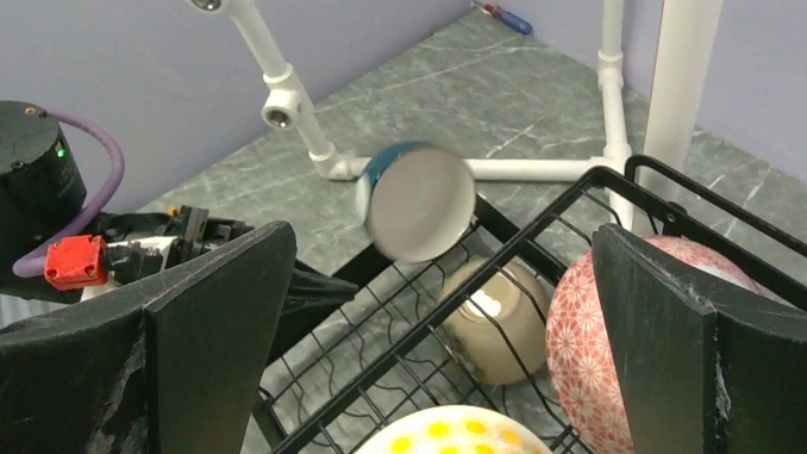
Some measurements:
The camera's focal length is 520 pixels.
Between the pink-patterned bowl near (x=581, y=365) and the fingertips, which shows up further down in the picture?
the pink-patterned bowl near (x=581, y=365)
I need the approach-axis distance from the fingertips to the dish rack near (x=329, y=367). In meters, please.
about 0.099 meters
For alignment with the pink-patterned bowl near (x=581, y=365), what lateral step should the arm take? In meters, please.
right by 0.058 meters
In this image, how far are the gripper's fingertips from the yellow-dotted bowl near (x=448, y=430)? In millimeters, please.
about 110 millimeters
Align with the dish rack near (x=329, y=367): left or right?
left
